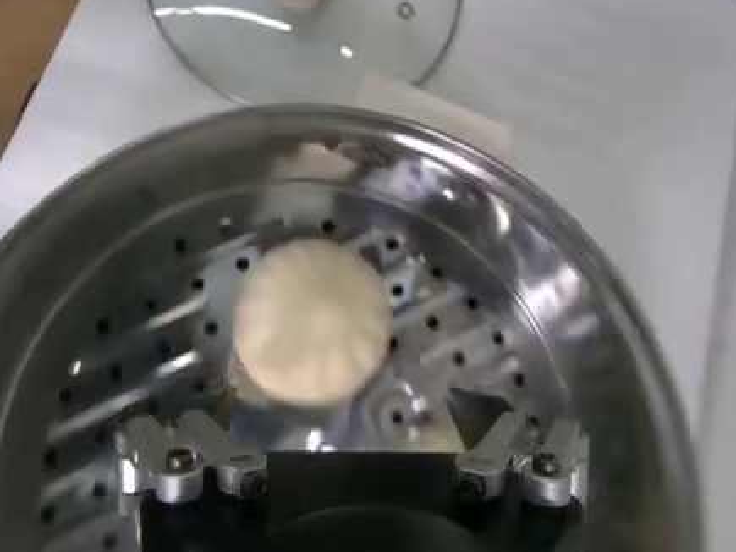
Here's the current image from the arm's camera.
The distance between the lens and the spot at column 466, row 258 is 12 inches.
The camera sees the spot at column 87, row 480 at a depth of 10 inches.
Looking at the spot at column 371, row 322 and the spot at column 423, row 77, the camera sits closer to the spot at column 371, row 322.
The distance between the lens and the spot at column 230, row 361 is 11 inches.
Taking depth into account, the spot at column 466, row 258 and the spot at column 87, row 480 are 8 inches apart.
